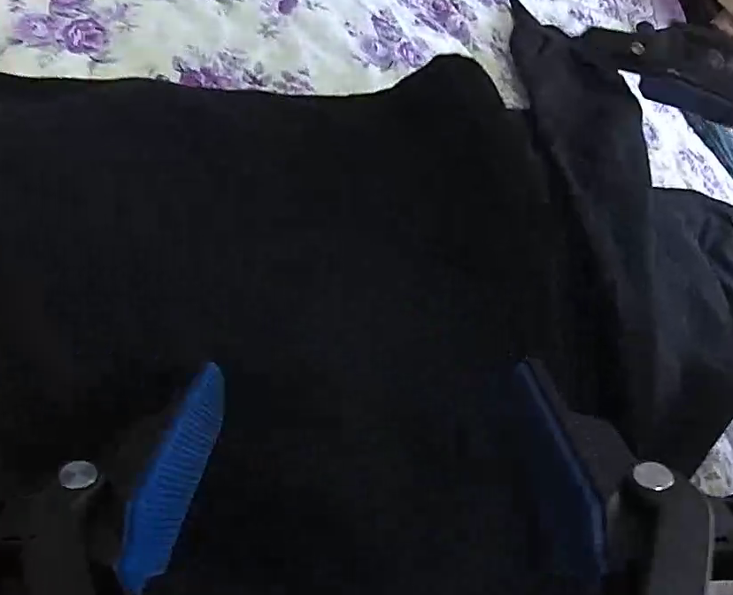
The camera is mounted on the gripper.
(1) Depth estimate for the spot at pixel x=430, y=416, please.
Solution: 15.6 cm
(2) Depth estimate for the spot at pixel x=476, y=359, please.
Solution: 17.1 cm
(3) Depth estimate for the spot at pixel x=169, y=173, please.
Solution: 14.3 cm
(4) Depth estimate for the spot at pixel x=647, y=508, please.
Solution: 6.9 cm
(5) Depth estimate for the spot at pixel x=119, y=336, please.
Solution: 12.3 cm
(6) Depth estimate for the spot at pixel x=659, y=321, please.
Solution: 22.5 cm
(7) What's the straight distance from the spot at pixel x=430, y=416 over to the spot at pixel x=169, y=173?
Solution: 10.1 cm
